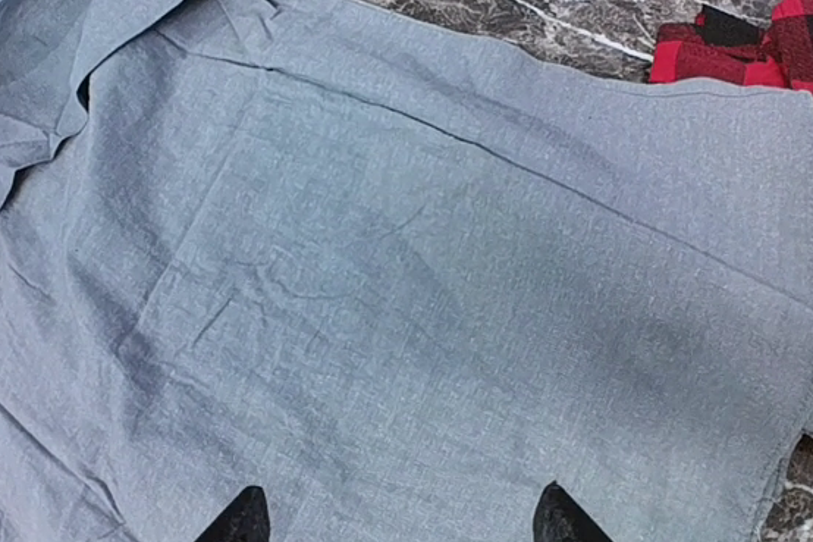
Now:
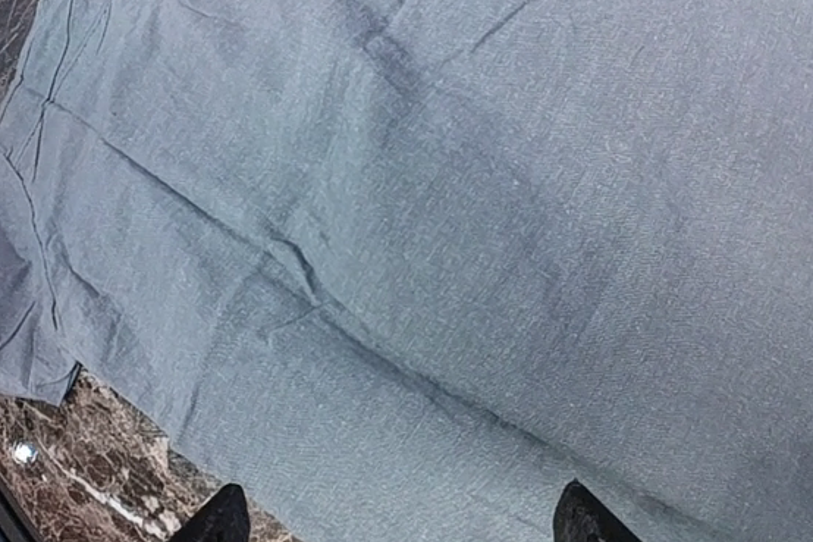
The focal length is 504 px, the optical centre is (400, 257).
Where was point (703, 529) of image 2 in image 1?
out of view
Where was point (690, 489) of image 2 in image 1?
out of view
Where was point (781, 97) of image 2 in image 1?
[445, 359]
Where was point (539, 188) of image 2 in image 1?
[239, 456]
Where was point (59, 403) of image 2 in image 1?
out of view
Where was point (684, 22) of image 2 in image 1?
[358, 301]
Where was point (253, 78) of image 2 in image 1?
[60, 351]
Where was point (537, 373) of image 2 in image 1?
out of view
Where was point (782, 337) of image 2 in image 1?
out of view
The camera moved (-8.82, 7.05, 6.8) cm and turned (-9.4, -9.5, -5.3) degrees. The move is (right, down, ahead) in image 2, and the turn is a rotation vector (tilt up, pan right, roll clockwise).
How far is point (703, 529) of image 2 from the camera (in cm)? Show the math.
In image 1: out of view, so can't triangulate
Depth by eye ≈ 13.2 cm
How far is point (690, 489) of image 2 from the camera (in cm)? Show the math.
In image 1: out of view, so can't triangulate
Depth by eye ≈ 13.3 cm
